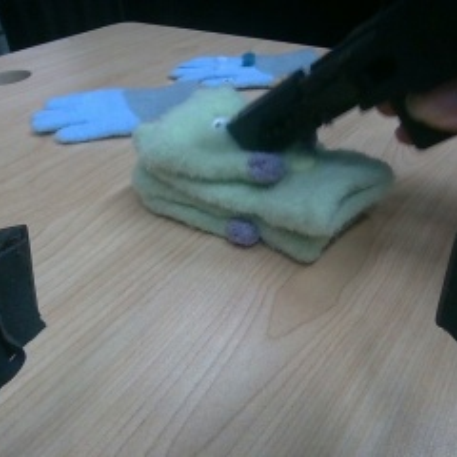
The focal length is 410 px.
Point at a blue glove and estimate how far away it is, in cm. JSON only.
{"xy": [252, 71], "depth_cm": 37.2}
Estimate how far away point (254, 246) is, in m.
0.197
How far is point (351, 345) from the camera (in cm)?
15.0
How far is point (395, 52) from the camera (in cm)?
12.5
